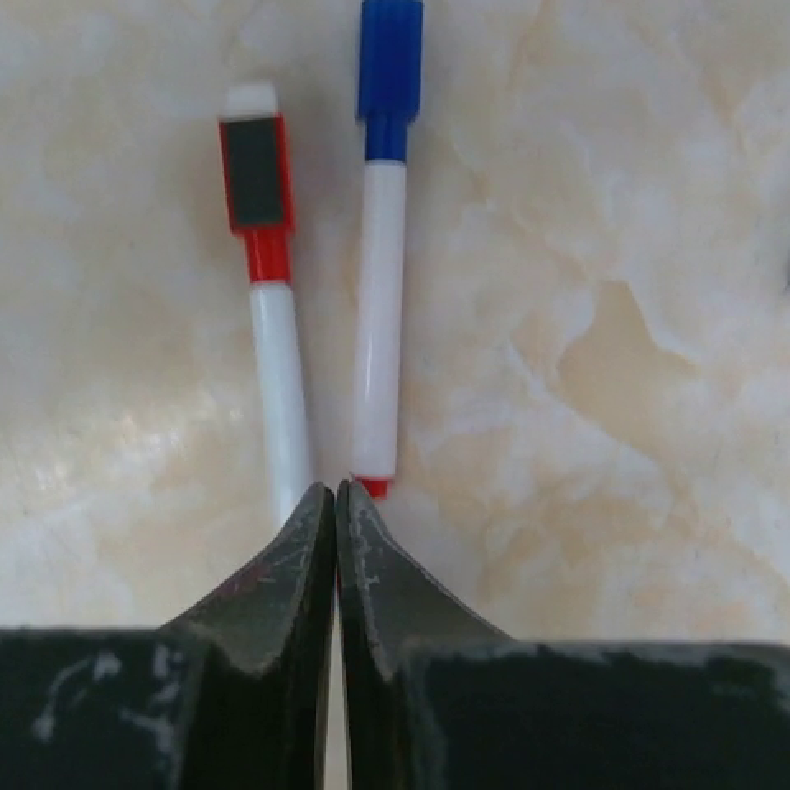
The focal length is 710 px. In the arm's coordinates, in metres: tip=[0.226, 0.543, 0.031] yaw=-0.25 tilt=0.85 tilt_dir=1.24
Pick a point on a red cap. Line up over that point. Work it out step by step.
Red cap: at (255, 178)
Where the gripper would land: (333, 488)
Gap right in the picture ~ -0.017 m
Gap up in the picture ~ 0.065 m
Picture right, in the arm's axes = (cos(yaw), sin(yaw)) = (cos(-0.25), sin(-0.25)) = (0.969, -0.247)
Picture up, in the arm's axes = (-sin(yaw), cos(yaw)) = (0.247, 0.969)
Move = gap right * picture right + gap up * picture up = -0.017 * (0.969, -0.247) + 0.065 * (0.247, 0.969) = (0.000, 0.067) m
Goal = tip + move = (0.226, 0.543) + (0.000, 0.067) = (0.226, 0.610) m
Distance to move = sqrt(0.000**2 + 0.067**2) = 0.067 m
Lined up before the move (within 0.02 m)? 0.067 >= 0.02, so no
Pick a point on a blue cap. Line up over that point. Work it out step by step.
Blue cap: at (389, 63)
Where the gripper would land: (333, 488)
Gap right in the picture ~ 0.010 m
Gap up in the picture ~ 0.089 m
Picture right, in the arm's axes = (cos(yaw), sin(yaw)) = (cos(-0.25), sin(-0.25)) = (0.969, -0.247)
Picture up, in the arm's axes = (-sin(yaw), cos(yaw)) = (0.247, 0.969)
Move = gap right * picture right + gap up * picture up = 0.010 * (0.969, -0.247) + 0.089 * (0.247, 0.969) = (0.032, 0.084) m
Goal = tip + move = (0.226, 0.543) + (0.032, 0.084) = (0.258, 0.627) m
Distance to move = sqrt(0.032**2 + 0.084**2) = 0.090 m
Lined up before the move (within 0.02 m)? 0.090 >= 0.02, so no
